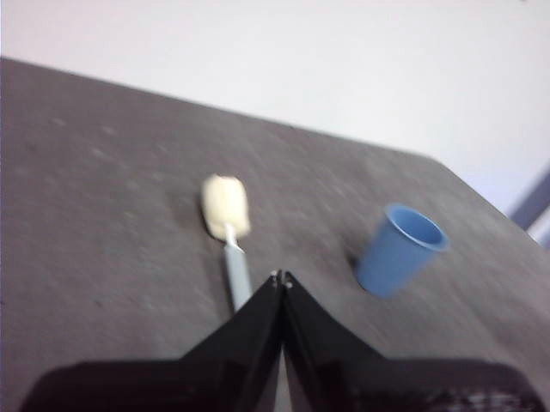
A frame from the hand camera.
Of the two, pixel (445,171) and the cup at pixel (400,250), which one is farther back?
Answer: Pixel (445,171)
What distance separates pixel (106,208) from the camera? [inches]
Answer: Around 17.7 inches
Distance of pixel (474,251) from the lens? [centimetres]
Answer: Around 77.1 centimetres
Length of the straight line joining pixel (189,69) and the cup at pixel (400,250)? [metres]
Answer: Around 0.526 metres
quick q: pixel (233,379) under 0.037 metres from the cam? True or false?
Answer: False
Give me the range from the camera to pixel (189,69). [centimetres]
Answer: Around 74.6 centimetres
